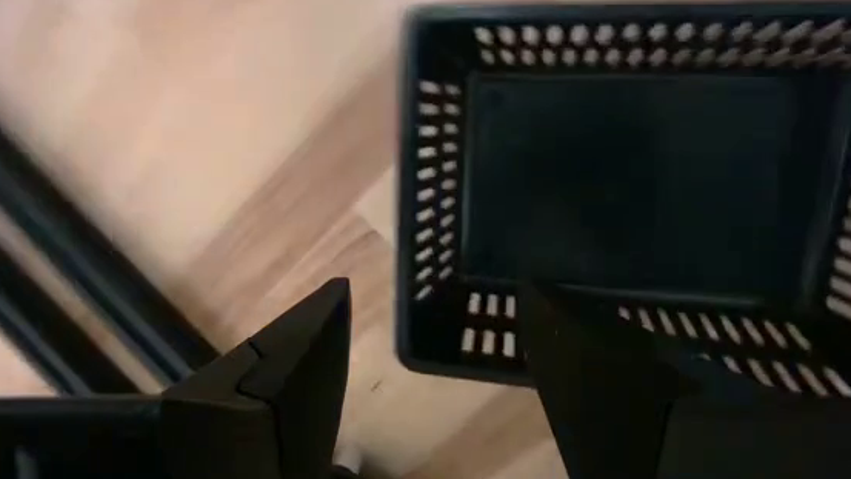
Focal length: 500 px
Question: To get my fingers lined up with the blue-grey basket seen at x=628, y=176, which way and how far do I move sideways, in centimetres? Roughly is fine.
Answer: 8 right

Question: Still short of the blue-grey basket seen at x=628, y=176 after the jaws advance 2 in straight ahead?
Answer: yes

